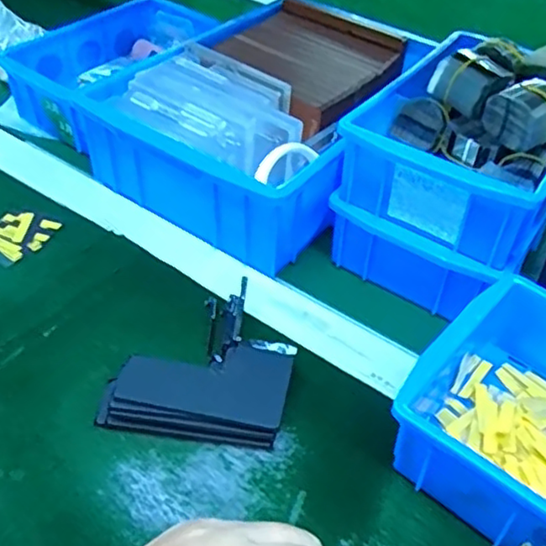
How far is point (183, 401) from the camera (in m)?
0.37
